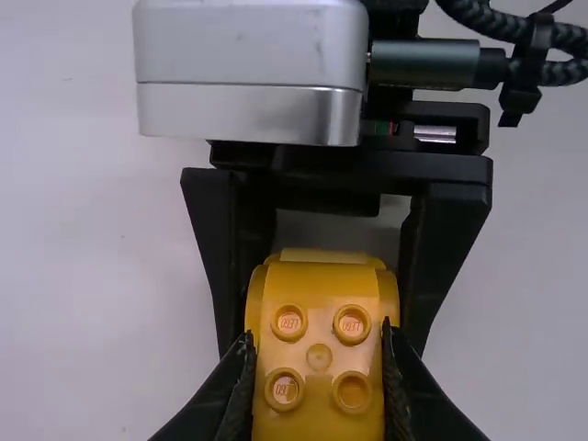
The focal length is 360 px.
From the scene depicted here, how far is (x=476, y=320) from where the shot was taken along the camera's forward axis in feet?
0.50

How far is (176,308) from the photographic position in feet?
0.53

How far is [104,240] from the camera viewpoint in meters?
0.18

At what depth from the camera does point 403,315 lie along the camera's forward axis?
11.9cm

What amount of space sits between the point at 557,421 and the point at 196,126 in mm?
160

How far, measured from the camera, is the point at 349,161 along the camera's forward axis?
0.369ft

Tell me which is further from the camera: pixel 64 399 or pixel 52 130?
pixel 52 130

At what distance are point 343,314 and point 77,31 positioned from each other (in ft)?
1.11

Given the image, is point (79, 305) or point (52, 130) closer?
point (79, 305)

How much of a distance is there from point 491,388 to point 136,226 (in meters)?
0.18

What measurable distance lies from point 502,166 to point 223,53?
184 millimetres

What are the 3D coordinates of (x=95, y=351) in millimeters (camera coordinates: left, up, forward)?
(89, -55, 152)

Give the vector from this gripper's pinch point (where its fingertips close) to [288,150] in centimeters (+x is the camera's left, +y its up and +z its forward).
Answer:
(0.5, 5.8, 1.9)

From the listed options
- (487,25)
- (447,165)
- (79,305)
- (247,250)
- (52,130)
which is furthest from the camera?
(52,130)

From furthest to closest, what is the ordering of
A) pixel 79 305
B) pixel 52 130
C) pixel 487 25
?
pixel 52 130 > pixel 79 305 > pixel 487 25

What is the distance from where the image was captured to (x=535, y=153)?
0.20 metres

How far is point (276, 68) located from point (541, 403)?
15.3cm

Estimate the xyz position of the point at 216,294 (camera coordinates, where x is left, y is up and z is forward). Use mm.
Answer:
(29, -24, 123)

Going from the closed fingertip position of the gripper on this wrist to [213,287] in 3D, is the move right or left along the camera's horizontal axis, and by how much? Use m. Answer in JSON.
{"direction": "left", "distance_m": 0.031}

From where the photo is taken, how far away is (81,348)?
0.15 m

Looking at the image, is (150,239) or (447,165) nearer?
(447,165)

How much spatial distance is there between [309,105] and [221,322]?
0.09m

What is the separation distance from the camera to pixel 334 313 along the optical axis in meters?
0.09

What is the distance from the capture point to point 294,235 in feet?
0.59

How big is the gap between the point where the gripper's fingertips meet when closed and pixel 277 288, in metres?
0.02

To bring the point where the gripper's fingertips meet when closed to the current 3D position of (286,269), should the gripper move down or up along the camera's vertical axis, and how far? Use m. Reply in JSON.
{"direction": "up", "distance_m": 0.021}

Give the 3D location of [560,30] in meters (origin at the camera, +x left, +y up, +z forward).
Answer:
(-0.051, 0.038, 0.071)
